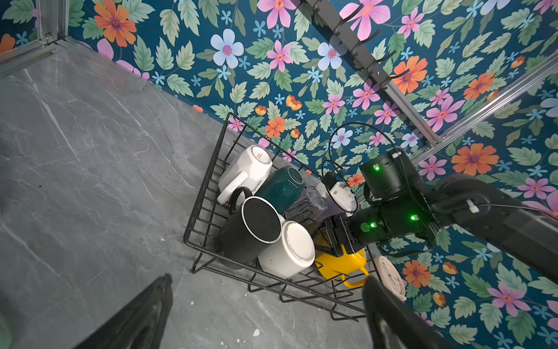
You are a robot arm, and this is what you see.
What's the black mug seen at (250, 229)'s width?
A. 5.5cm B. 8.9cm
B
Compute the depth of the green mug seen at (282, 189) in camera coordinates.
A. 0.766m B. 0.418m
B
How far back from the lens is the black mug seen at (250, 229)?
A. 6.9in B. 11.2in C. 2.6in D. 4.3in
B
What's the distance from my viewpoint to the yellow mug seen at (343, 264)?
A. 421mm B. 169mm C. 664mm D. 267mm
A
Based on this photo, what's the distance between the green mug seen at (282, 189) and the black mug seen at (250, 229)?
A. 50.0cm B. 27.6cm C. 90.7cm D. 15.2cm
D
